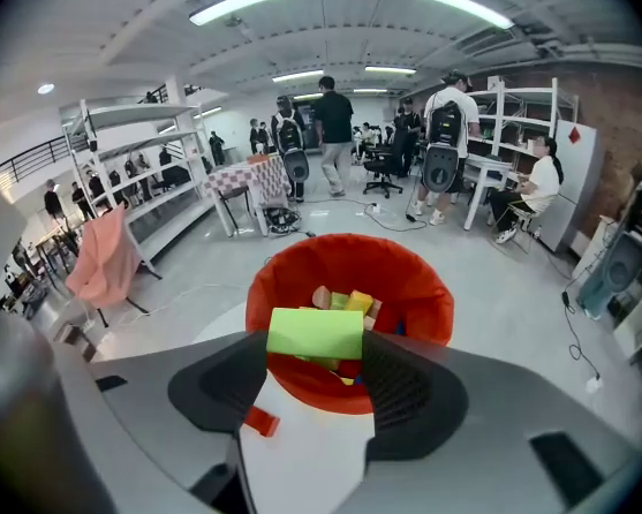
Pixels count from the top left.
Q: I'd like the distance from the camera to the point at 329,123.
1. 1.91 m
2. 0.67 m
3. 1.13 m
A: 1
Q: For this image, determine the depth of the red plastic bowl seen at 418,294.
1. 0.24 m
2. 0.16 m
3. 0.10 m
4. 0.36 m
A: 2
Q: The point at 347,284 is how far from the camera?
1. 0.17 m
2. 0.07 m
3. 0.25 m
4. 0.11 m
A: 3
